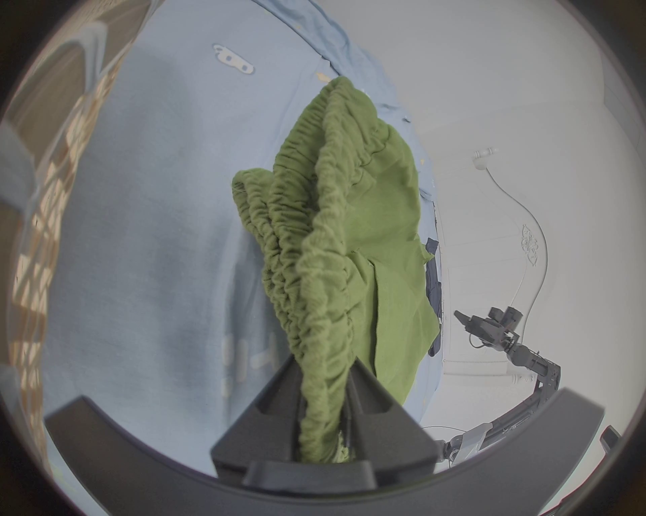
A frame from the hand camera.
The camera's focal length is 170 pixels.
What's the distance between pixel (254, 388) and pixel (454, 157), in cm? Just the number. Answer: 156.6
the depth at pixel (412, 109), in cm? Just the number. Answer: 108.7
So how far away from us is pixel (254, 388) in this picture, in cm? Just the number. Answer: 8.7
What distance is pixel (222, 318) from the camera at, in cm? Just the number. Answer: 8.2
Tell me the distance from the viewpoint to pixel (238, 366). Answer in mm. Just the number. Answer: 83
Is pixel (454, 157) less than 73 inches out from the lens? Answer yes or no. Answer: Yes.
